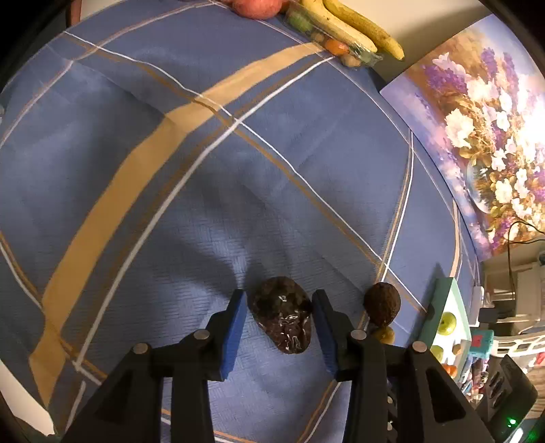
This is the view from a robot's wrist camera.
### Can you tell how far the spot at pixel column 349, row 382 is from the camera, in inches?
6.2 in

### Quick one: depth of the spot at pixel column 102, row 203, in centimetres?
9.9 cm

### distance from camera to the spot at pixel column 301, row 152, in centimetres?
16.9 cm

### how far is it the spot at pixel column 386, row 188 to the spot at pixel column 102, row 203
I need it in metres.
0.269 m

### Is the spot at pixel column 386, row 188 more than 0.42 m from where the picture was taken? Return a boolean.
false

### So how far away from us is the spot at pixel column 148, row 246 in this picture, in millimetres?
111 mm

